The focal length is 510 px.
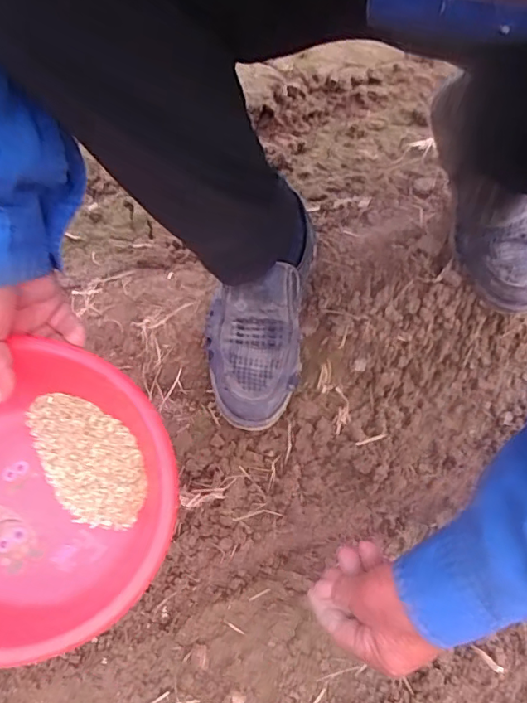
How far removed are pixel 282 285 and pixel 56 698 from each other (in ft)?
1.67

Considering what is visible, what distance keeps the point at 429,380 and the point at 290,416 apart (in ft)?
0.61

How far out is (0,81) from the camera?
1.192ft

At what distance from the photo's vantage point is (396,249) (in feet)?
2.30

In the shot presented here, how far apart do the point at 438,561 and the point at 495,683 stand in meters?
0.28

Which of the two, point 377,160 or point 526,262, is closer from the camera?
point 526,262

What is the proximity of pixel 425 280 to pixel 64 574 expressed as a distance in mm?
526

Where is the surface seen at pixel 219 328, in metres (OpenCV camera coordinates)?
(-0.051, -0.020, 0.597)

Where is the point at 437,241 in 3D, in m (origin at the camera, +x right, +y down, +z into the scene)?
(0.217, -0.128, 0.681)

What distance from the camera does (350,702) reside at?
0.47 metres

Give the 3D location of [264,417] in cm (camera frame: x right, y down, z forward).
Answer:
(0.1, 7.7, 55.6)

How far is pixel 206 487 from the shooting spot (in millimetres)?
581

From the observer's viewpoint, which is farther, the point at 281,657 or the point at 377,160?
the point at 377,160

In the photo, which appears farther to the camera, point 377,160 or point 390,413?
point 377,160

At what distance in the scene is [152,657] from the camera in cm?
50.5

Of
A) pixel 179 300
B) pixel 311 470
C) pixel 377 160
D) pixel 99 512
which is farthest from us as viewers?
pixel 377 160

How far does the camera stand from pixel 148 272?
721 mm

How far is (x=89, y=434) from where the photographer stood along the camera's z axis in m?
0.46

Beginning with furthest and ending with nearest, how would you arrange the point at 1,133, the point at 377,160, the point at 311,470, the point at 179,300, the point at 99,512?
the point at 377,160
the point at 179,300
the point at 311,470
the point at 99,512
the point at 1,133

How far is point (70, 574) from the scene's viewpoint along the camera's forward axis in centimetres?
40.7

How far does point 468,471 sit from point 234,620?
0.33 metres

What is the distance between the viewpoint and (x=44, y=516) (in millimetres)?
442

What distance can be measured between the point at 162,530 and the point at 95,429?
0.454ft
